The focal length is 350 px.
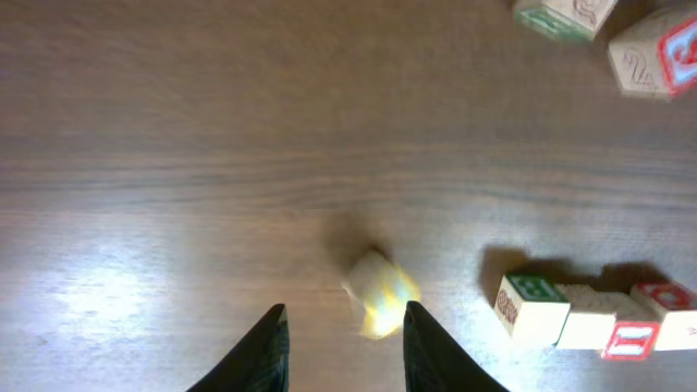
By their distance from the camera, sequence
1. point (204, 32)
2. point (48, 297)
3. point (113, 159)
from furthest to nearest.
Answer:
1. point (48, 297)
2. point (113, 159)
3. point (204, 32)

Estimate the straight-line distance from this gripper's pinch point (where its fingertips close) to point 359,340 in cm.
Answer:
17.2

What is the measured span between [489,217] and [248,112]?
157 mm

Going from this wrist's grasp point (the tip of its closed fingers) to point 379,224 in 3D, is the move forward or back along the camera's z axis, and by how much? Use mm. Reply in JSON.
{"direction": "forward", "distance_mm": 125}

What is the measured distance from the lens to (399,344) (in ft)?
0.837

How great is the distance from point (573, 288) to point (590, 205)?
5.9 cm

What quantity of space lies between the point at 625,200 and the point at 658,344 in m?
0.094

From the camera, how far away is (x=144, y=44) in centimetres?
18.1

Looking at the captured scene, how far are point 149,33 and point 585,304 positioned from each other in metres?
0.295

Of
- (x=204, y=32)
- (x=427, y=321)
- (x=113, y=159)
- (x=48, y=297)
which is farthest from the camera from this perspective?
(x=48, y=297)

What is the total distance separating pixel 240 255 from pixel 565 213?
0.681 ft

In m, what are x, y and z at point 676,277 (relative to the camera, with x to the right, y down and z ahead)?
(0.224, 0.055, 0.240)

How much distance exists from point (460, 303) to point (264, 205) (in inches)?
5.82

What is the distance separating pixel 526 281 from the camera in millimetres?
228

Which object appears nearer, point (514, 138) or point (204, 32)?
point (204, 32)

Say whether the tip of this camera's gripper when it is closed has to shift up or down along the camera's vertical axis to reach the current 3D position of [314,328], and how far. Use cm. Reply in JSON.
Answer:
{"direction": "down", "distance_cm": 5.9}

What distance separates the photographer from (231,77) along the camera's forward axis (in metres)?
0.188

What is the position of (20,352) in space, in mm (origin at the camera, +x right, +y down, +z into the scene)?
(-234, 111, 250)

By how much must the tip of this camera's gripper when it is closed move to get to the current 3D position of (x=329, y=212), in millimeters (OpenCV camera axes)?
(-11, -24, 122)

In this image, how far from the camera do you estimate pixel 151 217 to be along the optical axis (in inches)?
8.48

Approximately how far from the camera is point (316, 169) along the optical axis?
20.7 centimetres

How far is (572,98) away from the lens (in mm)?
195

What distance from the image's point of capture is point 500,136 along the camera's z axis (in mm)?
202

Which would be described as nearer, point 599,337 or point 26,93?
point 26,93

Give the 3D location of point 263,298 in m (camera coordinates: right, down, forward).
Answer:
(-0.058, 0.069, 0.238)

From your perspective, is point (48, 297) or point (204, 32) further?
point (48, 297)

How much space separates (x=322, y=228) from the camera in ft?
0.723
